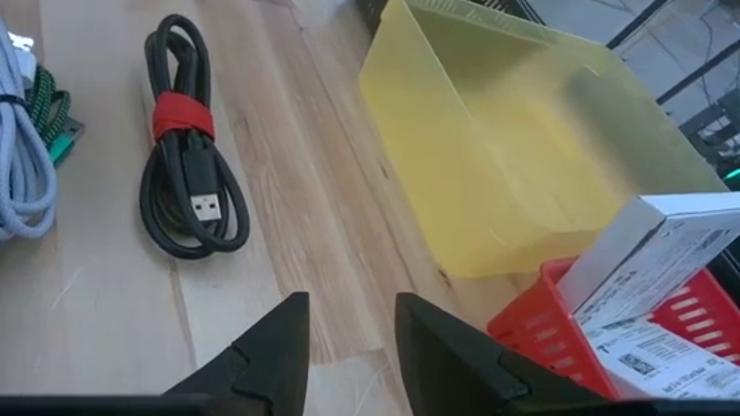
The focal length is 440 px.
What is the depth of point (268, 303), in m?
0.197
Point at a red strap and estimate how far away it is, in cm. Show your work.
Position in the image: (180, 113)
Edges: (152, 116), (211, 114)
Size in the image = √((211 − 152)² + (116 − 114)²) = 59 px
True size ≈ 2.7 cm
Depth = focal length × true size / size in the image = 440 × 2.7 / 59 = 20.1 cm
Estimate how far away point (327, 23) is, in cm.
34.4
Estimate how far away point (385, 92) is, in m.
0.284
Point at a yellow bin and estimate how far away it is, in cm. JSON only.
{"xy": [530, 135], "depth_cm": 38.8}
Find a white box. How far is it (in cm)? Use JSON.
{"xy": [670, 230], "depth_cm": 18.4}
